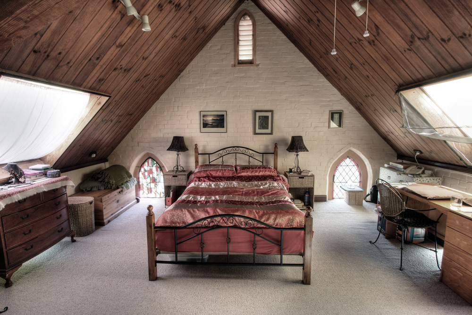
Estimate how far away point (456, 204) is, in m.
2.477
